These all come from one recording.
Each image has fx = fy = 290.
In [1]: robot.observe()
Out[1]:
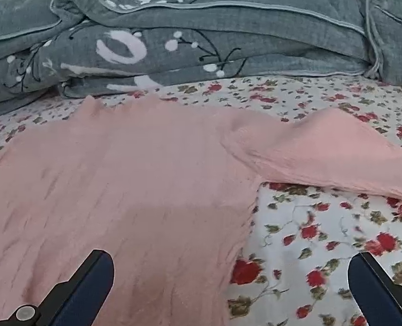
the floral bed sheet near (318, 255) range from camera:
0.177 meters.
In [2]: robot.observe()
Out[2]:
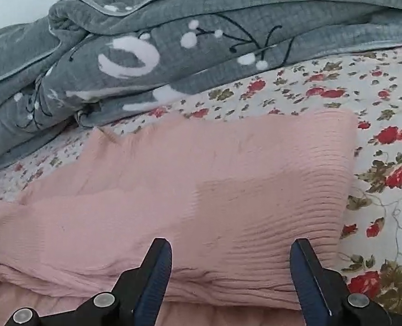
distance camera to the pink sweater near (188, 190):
0.195 meters.
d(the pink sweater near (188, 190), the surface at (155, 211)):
0.027 meters.
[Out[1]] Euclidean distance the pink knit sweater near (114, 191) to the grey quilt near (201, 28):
0.331 meters.
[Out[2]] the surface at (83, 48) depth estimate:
0.408 meters.
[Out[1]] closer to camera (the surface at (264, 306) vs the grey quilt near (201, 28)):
The surface at (264, 306).
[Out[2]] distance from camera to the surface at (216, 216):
0.158 meters.
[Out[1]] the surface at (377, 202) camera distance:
0.208 meters.
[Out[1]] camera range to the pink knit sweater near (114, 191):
0.266 meters.
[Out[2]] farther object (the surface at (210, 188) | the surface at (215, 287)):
The surface at (210, 188).
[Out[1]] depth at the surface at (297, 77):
0.468 meters.
